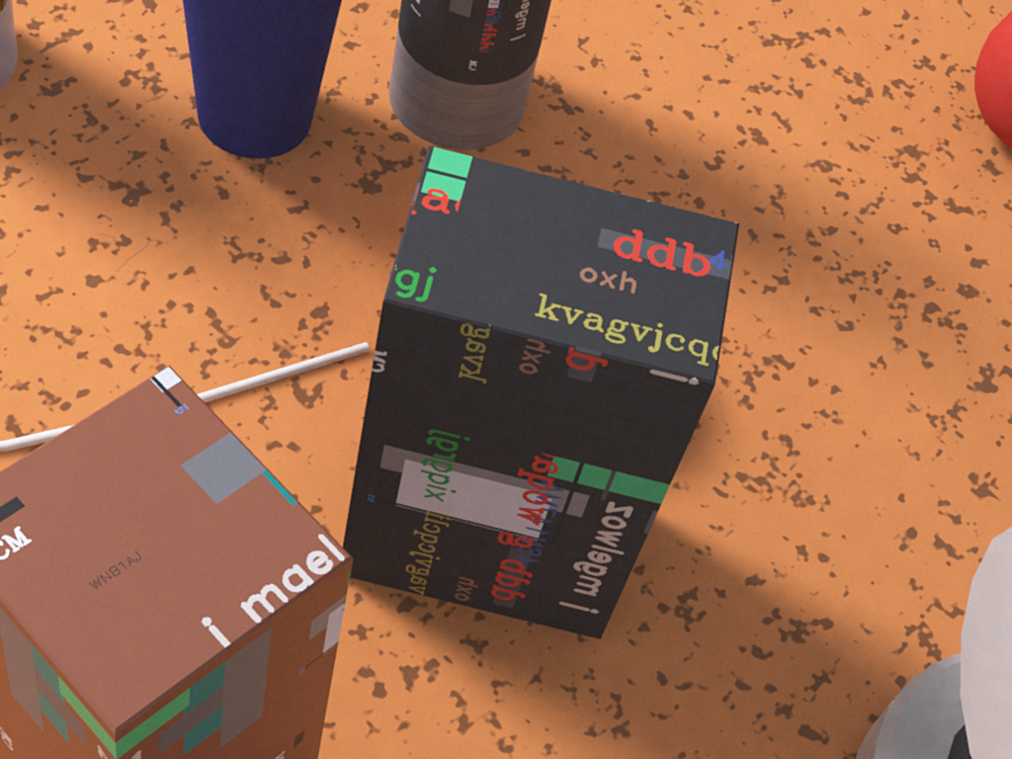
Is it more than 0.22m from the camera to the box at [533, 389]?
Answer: Yes.
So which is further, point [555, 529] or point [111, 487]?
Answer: Given point [555, 529] and point [111, 487], the farther one from the lens is point [555, 529].
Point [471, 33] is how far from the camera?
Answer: The z-distance from the camera to point [471, 33] is 0.705m.
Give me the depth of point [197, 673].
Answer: By my estimate, point [197, 673] is 0.406m from the camera.
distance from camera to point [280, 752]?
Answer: Along the camera's viewing axis, point [280, 752] is 0.498m out.
